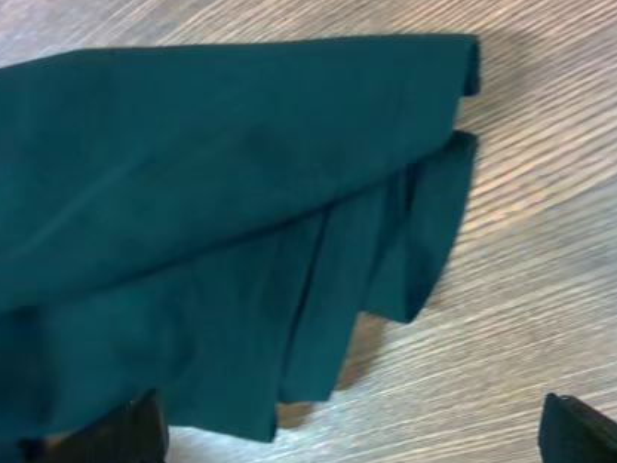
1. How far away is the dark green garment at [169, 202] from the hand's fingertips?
14.2 cm
